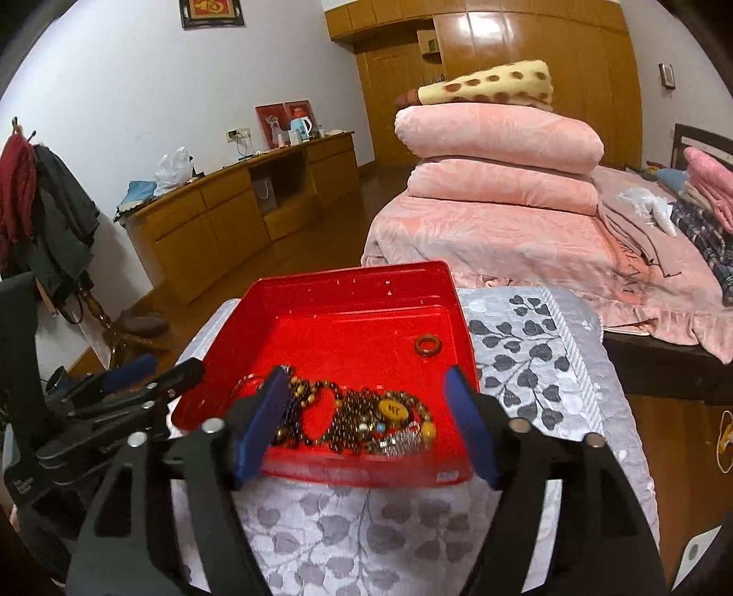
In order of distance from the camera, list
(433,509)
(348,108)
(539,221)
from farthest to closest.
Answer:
(348,108), (539,221), (433,509)

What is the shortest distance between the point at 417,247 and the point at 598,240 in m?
0.499

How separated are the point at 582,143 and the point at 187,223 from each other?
5.745 feet

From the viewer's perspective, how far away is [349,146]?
245.6cm

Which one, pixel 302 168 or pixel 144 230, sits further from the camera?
pixel 302 168

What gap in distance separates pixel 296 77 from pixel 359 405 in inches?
123.19

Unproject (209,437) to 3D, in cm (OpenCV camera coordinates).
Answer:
(-4.5, 3.9, 6.5)

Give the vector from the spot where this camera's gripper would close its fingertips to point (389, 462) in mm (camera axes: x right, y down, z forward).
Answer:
(12, 58, 16)

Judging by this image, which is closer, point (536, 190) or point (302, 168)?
point (536, 190)

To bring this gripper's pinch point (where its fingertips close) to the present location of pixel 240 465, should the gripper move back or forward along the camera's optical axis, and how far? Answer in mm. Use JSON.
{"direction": "back", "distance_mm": 69}

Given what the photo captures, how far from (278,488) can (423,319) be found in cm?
24.6

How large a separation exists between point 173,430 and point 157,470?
0.896ft

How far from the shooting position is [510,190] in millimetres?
696

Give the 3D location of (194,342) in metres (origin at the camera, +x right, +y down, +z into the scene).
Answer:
(-0.267, 0.064, 0.373)

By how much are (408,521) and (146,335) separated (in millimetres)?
1644

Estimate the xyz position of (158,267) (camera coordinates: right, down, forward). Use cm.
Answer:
(-117.3, -18.5, 125.7)

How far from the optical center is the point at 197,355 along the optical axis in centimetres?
34.5

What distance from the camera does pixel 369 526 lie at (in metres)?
0.160

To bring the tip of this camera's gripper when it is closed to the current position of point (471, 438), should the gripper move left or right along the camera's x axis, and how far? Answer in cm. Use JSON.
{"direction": "right", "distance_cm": 3.0}

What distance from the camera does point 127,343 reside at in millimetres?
1070

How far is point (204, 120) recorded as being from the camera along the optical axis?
1.524 metres

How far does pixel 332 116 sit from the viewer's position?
9.085ft

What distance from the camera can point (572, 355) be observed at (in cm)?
24.2

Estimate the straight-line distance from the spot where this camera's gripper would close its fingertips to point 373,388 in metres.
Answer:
0.150

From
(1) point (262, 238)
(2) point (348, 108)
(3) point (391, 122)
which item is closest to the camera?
(1) point (262, 238)

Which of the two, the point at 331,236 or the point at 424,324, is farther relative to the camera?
the point at 331,236

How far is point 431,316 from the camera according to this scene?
1.117 ft
